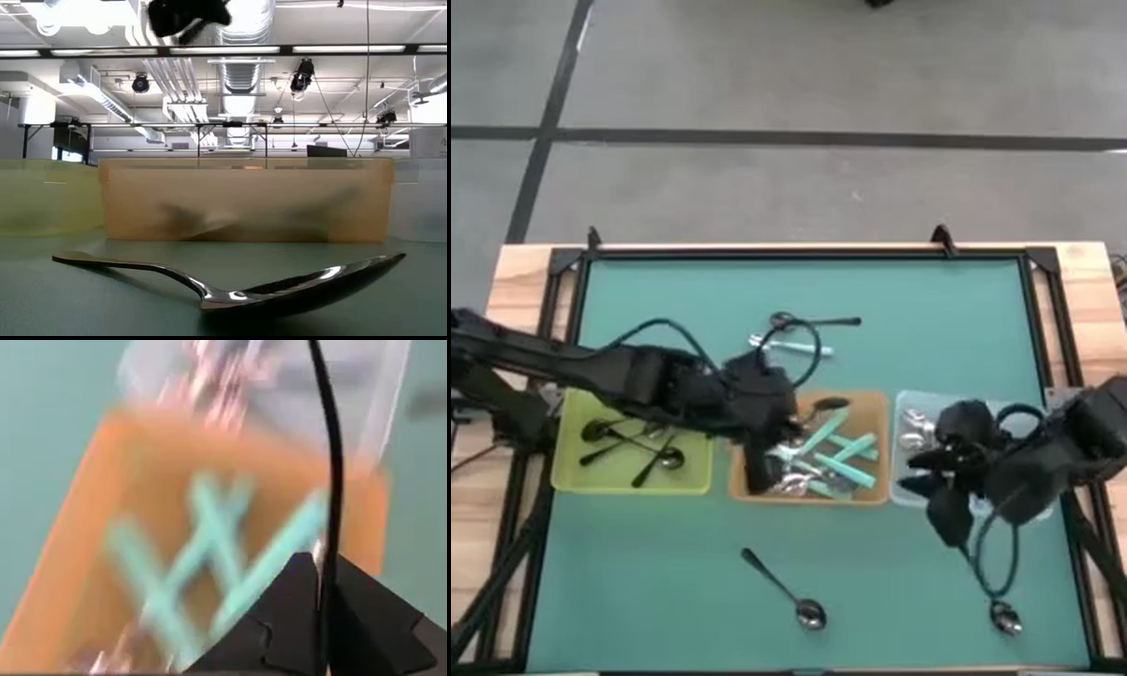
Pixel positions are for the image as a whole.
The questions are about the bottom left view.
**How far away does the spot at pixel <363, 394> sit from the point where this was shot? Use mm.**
About 408 mm from the camera.

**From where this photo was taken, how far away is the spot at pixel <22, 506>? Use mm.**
Estimated at 355 mm.

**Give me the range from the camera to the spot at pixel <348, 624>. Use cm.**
Its depth is about 8.0 cm.

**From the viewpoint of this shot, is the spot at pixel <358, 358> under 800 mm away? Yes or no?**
Yes

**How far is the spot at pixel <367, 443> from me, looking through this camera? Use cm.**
The spot at pixel <367, 443> sits about 38.8 cm away.

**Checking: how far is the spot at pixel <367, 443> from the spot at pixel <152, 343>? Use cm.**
About 20.5 cm apart.

